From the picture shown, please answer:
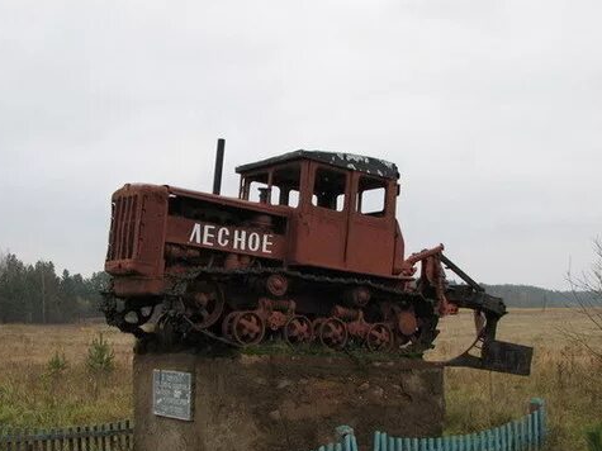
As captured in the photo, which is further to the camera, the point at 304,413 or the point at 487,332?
the point at 487,332

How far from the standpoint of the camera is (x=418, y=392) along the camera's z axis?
11.0 m

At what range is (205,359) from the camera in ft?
31.3

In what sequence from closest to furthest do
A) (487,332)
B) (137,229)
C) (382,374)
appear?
(137,229)
(382,374)
(487,332)

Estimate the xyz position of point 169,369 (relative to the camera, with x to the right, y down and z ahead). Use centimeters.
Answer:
(-179, 196, 1019)

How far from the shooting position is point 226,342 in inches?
366

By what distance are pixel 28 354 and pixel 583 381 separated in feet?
78.4

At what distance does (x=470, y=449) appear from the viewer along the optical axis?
995 cm

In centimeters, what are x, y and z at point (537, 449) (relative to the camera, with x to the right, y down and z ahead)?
(348, 329, 1118)

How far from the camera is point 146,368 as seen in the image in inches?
430

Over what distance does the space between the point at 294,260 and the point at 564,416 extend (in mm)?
6388

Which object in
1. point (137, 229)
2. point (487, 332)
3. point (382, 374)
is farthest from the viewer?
point (487, 332)

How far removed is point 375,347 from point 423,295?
1.46 m

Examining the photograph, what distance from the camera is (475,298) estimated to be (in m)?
12.4

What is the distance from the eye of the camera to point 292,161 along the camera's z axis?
1059cm

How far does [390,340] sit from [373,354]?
55cm

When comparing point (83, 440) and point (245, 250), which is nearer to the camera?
point (245, 250)

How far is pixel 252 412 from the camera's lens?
929 cm

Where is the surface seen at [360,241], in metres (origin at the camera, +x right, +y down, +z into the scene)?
(0.85, 0.23, 10.88)

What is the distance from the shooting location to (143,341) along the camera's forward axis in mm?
11098

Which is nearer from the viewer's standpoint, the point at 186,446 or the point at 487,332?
the point at 186,446

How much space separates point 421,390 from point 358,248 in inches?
89.7

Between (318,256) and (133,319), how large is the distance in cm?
295
